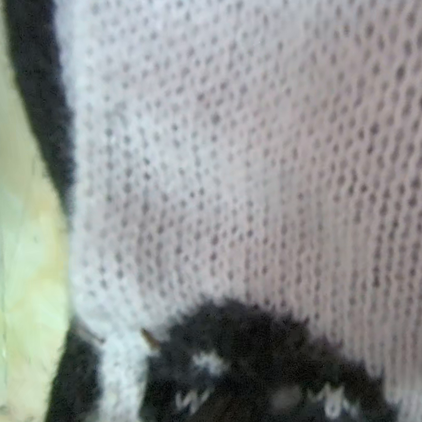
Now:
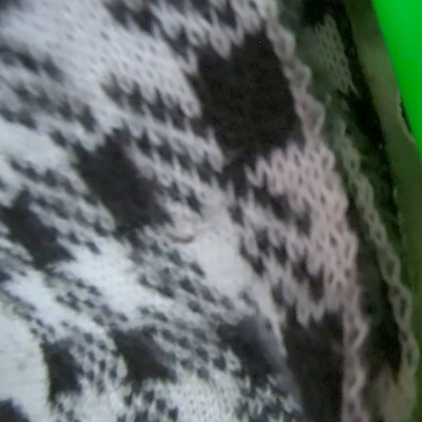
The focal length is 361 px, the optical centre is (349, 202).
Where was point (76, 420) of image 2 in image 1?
out of view
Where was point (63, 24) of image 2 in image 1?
out of view
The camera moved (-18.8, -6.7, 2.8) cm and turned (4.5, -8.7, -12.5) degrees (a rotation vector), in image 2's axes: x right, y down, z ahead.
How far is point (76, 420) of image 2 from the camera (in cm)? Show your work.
Match in image 1: out of view, so can't triangulate
Depth by eye ~ 10.6 cm
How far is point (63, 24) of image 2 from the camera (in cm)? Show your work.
Match in image 1: out of view, so can't triangulate
Depth by eye ~ 5.9 cm
